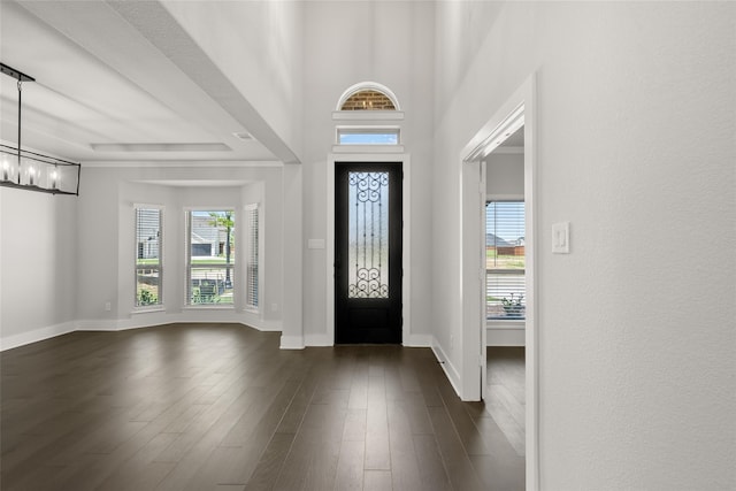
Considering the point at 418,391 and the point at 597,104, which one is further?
the point at 418,391

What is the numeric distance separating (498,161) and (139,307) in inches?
244

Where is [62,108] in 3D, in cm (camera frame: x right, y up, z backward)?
(-329, 147, -462)

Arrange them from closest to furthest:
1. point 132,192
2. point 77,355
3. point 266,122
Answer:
1. point 266,122
2. point 77,355
3. point 132,192

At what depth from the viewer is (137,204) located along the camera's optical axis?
7215mm

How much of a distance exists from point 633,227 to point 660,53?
1.57 ft

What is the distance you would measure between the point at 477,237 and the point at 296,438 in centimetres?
214

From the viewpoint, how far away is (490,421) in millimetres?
3258

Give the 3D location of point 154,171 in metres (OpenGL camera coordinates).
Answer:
(-3.49, 1.21, -7.03)

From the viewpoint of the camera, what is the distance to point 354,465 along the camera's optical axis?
2.60 meters

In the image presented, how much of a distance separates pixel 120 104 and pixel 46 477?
3523mm

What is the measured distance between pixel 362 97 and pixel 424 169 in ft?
4.32

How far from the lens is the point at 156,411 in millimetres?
3486

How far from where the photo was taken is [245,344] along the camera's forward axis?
5938 millimetres

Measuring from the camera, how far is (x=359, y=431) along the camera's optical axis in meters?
3.06

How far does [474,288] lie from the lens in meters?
3.66

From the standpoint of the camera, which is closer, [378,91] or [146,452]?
[146,452]

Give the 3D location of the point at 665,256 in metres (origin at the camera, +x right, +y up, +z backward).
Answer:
(0.79, -0.03, -1.14)

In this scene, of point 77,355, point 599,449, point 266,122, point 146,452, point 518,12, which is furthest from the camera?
point 77,355

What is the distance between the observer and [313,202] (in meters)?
5.75

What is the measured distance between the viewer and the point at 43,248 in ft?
20.8

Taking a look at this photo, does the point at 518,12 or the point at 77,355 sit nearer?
the point at 518,12

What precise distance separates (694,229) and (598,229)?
1.44ft
